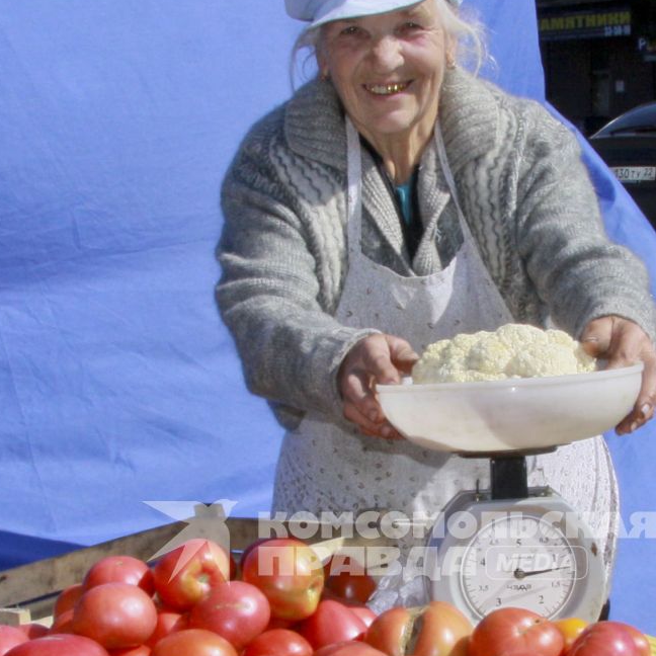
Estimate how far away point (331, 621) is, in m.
3.195
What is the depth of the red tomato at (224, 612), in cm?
312.1
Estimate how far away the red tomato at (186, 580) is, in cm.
326.8
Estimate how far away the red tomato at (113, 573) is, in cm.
330.3
